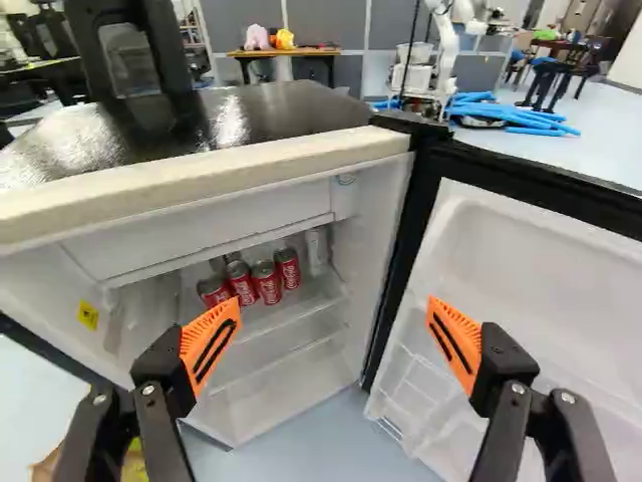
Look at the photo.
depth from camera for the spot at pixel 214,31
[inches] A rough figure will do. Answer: 88 inches.
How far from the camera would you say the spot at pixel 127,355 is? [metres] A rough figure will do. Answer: 0.32 metres.
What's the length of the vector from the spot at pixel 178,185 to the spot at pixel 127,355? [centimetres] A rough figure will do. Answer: 29 centimetres.
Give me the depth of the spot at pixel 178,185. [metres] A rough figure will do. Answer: 0.18 metres.
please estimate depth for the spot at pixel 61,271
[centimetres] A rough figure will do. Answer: 25 centimetres.
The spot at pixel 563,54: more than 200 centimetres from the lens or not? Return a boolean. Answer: True
